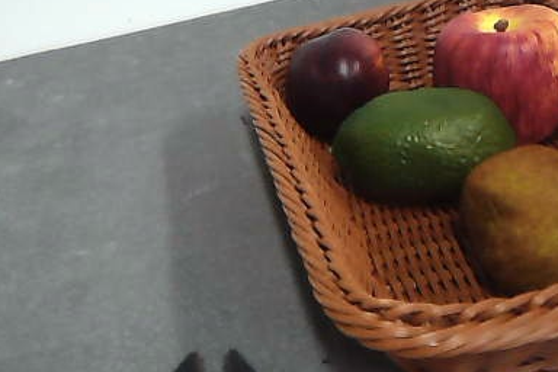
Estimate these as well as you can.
What width must the gripper clear to close on the green avocado at pixel 420,138? ~56 millimetres
camera to the dark plum at pixel 333,73 distance pls ~379 millimetres
Next: overall length of the green avocado at pixel 420,138. ~85 millimetres
Of the yellowish fruit at pixel 545,214 and the red apple at pixel 507,61, which one is farther from the camera? the red apple
